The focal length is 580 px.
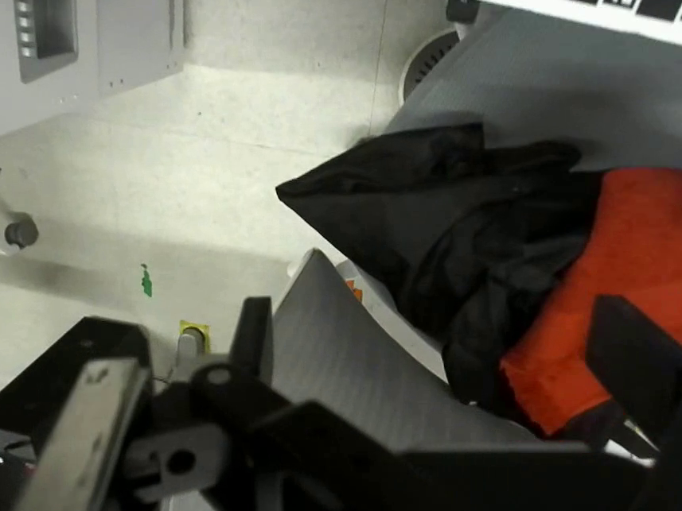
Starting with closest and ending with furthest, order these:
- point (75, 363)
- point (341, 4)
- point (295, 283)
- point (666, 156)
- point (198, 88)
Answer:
point (295, 283), point (666, 156), point (341, 4), point (198, 88), point (75, 363)

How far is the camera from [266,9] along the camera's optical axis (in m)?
1.135

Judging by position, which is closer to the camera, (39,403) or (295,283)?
(295,283)

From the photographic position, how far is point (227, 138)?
1260mm

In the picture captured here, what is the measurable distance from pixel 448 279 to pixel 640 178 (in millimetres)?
218

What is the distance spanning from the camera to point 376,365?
65.6cm

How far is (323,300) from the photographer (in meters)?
0.595

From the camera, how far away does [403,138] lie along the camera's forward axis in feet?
2.095

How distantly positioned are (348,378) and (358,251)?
5.77 inches

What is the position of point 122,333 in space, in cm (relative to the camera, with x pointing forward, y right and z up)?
(149.3, -56.5, -20.1)

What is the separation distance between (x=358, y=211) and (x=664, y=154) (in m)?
0.319

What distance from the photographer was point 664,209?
1.727ft

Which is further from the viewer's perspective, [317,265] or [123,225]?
[123,225]

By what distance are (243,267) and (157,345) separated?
0.375 metres

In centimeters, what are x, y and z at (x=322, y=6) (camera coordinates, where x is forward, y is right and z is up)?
(111.4, -3.5, 47.6)

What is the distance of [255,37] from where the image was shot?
1.161 m

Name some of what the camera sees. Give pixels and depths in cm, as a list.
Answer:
- bag [411,216]: 62.4 cm
- chair [656,112]: 59.2 cm

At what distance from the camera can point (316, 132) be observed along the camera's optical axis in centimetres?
121.3
